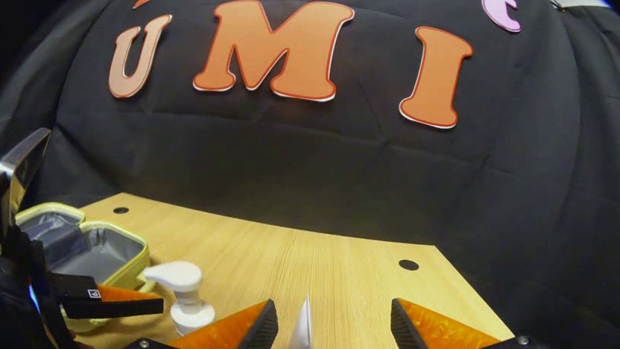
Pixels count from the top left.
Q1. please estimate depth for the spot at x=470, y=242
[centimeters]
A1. 61.5 centimeters

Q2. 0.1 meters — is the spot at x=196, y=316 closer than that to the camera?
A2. no

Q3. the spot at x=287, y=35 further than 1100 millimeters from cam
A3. no

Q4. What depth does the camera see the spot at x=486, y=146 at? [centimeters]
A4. 53.0 centimeters

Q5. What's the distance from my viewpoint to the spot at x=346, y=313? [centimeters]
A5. 34.8 centimeters

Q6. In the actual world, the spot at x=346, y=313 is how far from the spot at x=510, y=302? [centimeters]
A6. 63.0 centimeters

